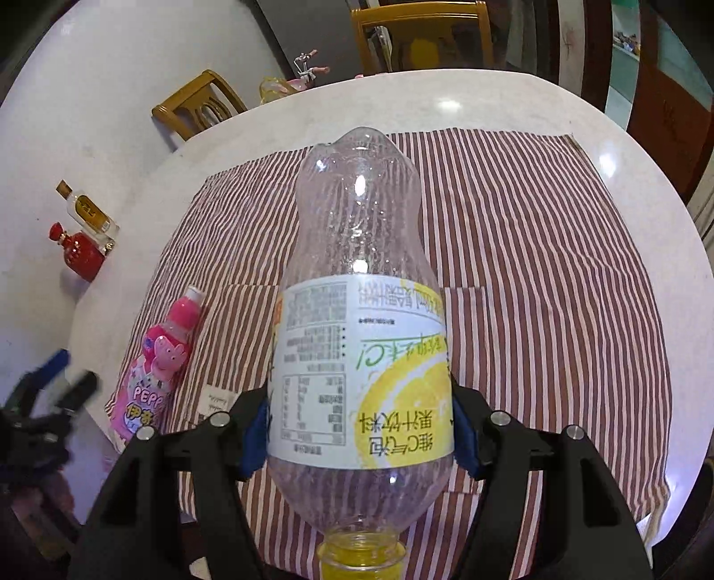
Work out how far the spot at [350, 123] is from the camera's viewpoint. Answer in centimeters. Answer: 36.8 cm
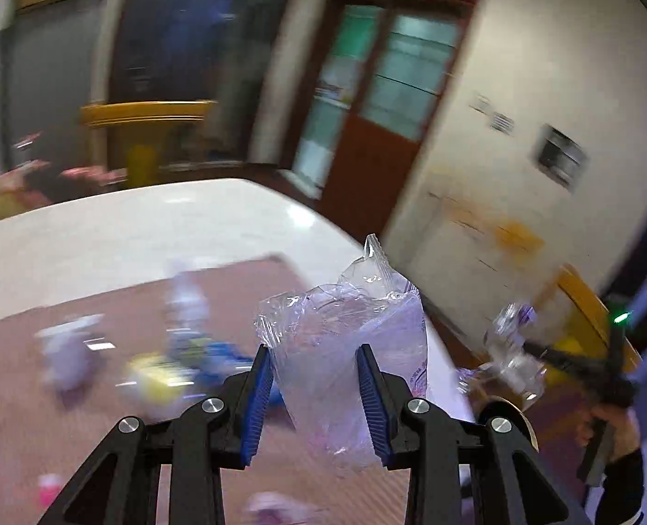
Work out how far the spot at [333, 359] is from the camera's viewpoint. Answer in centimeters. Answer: 11.9 cm
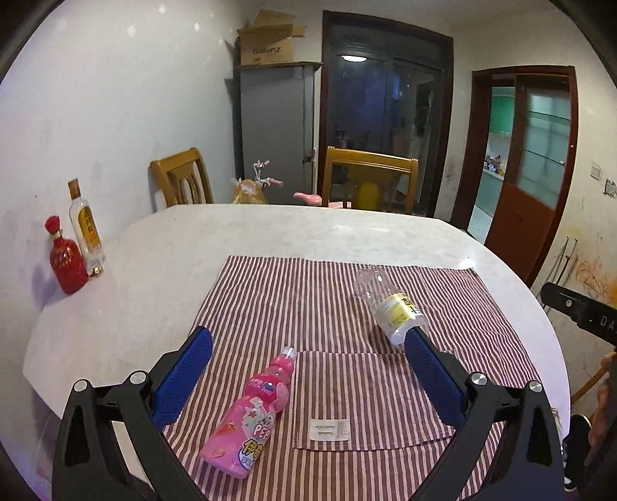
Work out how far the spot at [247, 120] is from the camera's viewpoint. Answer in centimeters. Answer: 157.1 cm
